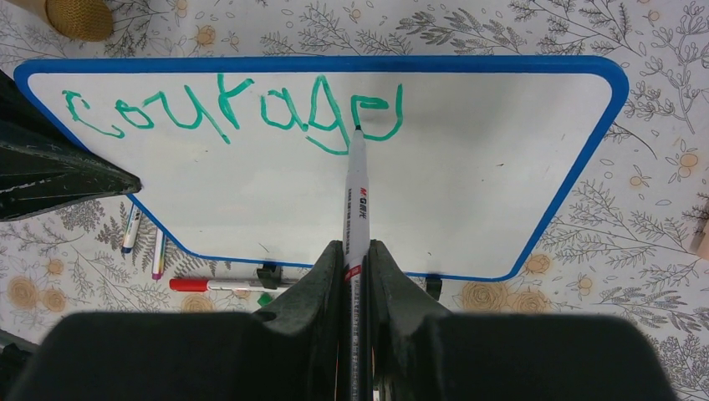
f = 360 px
the white marker at (358, 188) depth from viewpoint:
14 cm.
depth at the spot at (547, 27):
30 cm.
the spot at (120, 47) z-depth:
36 cm.
the spot at (5, 228) minus the spot at (599, 214) depth:
9 cm.
